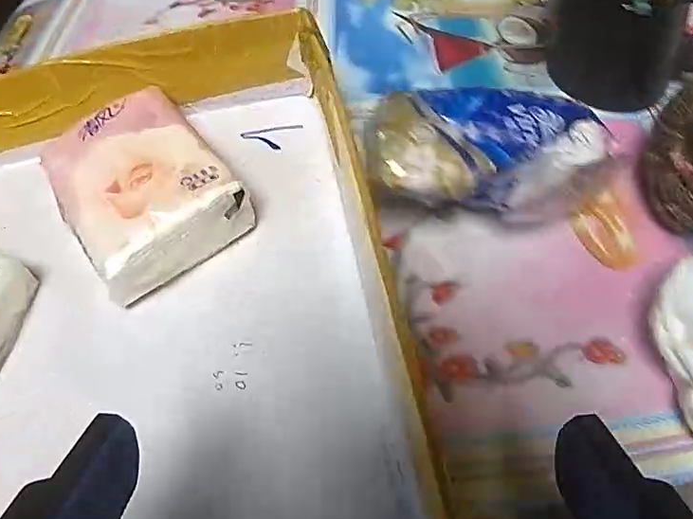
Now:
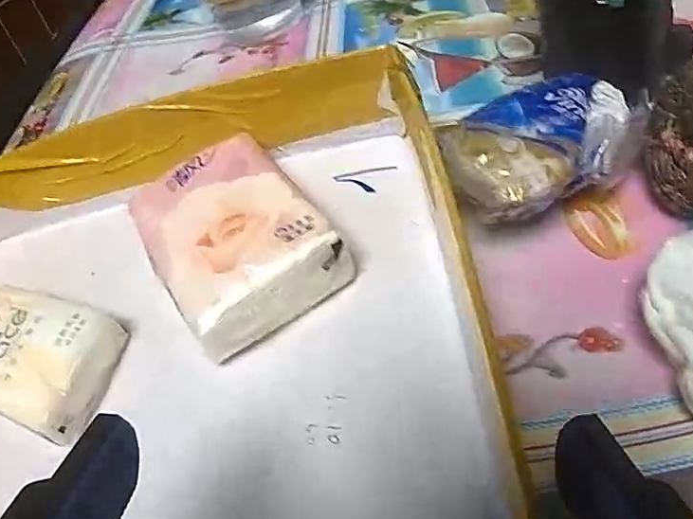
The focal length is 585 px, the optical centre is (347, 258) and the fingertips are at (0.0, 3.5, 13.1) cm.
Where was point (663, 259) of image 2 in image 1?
[676, 280]
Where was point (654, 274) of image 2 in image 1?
[667, 295]
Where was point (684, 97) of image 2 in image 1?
out of view
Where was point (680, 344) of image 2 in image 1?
[688, 365]
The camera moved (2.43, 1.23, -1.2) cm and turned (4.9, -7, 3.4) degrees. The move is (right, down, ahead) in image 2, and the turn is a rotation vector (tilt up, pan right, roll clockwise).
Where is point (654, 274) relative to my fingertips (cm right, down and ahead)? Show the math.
Match in image 1: (667, 295)
Lens distortion: too large to triangulate
Depth ≈ 15.1 cm
Right of the camera ≈ 8.8 cm
Down from the camera ≈ 0.5 cm
Offset = (right, down, depth) - fingertips = (8.8, 0.5, 15.1) - (0.0, 3.5, 13.1) = (8.8, -3.0, 2.0) cm
Would closing now pinch that exact spot? no
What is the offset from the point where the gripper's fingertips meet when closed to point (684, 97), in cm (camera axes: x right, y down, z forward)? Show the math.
Match in image 1: out of view, so can't triangulate
Depth ≈ 15.7 cm
Right of the camera ≈ 10.6 cm
Down from the camera ≈ -5.1 cm
Offset = (right, down, depth) - fingertips = (10.6, -5.1, 15.7) - (0.0, 3.5, 13.1) = (10.6, -8.6, 2.6) cm
Would closing now pinch that exact spot? no
